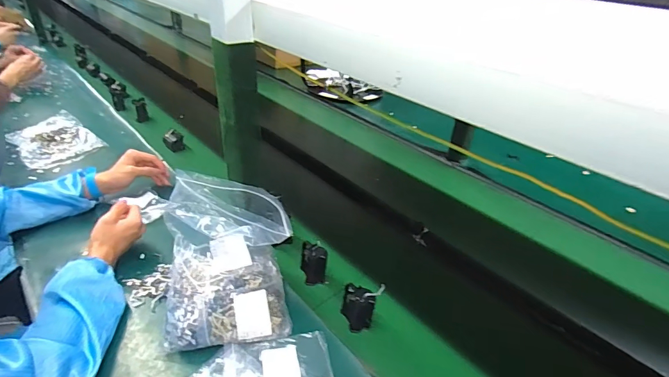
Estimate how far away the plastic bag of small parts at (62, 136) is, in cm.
113.0
